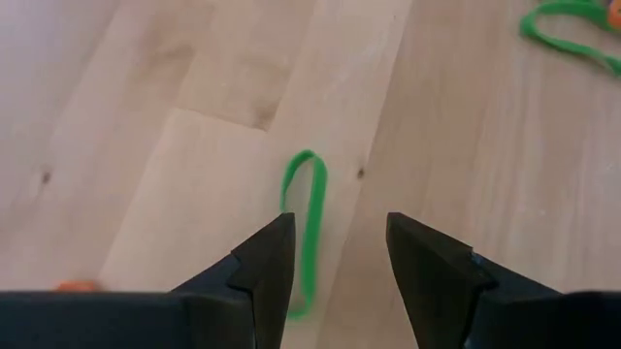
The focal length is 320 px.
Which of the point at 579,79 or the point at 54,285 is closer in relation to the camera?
the point at 54,285

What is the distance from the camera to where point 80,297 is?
35mm

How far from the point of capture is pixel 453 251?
76 mm

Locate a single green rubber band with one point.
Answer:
(305, 218)

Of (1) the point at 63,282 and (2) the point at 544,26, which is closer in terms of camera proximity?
(1) the point at 63,282

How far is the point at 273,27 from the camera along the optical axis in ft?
0.508

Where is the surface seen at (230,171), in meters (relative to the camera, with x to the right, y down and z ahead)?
(-0.036, -0.003, 0.138)

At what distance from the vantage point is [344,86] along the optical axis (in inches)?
5.84

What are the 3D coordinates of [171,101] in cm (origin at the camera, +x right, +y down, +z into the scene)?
(-6.6, -3.5, 14.5)

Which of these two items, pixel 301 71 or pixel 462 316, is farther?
pixel 301 71

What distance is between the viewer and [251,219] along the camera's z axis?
0.134 metres

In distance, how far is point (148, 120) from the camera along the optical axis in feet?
0.468

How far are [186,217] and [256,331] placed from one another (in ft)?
0.281

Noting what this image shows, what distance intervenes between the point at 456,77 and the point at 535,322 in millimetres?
131

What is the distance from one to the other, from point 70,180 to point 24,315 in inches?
5.00

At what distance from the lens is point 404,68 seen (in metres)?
0.151

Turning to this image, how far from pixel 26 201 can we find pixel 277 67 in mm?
125

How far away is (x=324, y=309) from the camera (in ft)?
0.415
